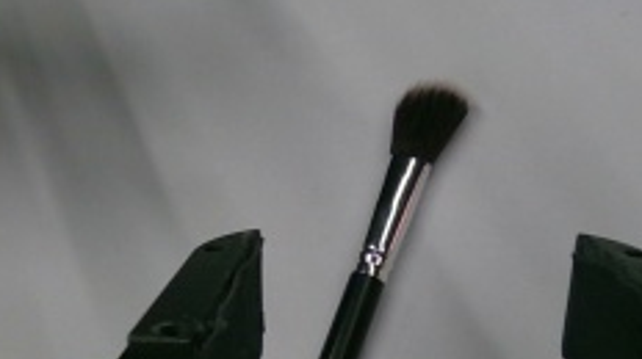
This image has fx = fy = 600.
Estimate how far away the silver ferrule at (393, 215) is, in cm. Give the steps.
Real span ≈ 4.6 cm
Opposite edges: (374, 275), (413, 157)
Apparent span = √((413 - 374)² + (275 - 157)²) = 124 px
Depth = focal length × real span / apparent span = 600 × 4.6 / 124 = 22.3 cm
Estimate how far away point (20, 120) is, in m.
0.264
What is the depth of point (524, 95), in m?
0.236
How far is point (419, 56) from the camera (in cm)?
25.0
